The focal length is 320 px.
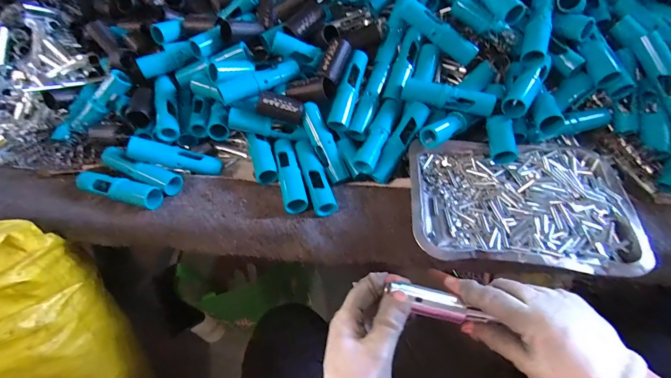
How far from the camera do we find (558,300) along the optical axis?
25.8cm

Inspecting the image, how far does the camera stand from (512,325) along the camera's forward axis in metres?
0.256

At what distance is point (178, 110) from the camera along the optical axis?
19.50 inches

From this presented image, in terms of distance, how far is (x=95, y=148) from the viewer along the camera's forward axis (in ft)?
1.638

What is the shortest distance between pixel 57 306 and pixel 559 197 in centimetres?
68.8

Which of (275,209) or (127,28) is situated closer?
(275,209)

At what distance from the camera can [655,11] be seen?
0.477 m

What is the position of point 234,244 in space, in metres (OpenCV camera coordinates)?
(-0.134, 0.073, 0.428)

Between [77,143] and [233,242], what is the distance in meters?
0.315

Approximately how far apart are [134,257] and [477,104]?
82.3cm

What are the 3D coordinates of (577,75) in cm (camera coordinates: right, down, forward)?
(34.7, -16.3, 46.2)

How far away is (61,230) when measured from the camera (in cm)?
45.6

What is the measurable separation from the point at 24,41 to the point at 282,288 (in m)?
0.757

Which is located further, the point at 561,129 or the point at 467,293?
the point at 561,129

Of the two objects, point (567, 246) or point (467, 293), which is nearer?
point (467, 293)

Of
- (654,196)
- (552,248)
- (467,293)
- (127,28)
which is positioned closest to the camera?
(467,293)

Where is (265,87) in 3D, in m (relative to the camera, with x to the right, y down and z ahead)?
(-0.100, -0.145, 0.462)

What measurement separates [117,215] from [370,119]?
37.1 centimetres

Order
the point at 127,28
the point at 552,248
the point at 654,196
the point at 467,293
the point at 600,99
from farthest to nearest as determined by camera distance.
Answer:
the point at 127,28 → the point at 600,99 → the point at 654,196 → the point at 552,248 → the point at 467,293

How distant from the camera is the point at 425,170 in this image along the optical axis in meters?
0.441

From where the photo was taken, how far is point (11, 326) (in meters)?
0.423

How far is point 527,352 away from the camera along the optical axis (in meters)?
0.258

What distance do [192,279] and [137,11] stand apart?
561 mm
